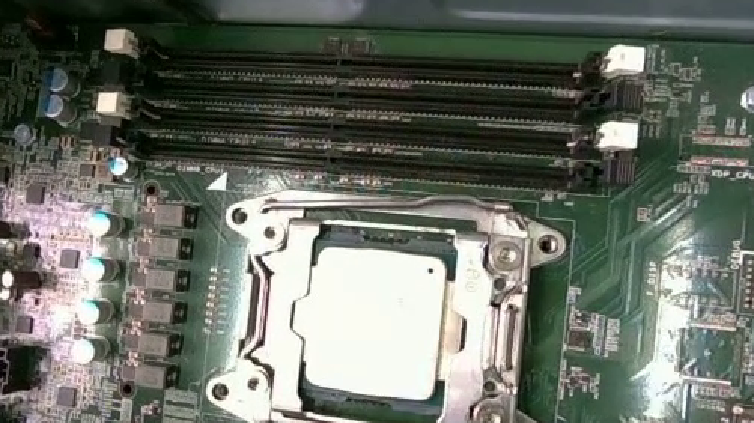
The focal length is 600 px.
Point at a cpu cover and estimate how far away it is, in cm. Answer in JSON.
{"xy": [501, 319], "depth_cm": 16.8}
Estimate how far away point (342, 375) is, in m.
0.173
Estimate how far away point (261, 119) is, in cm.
18.8
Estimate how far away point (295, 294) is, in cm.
17.8
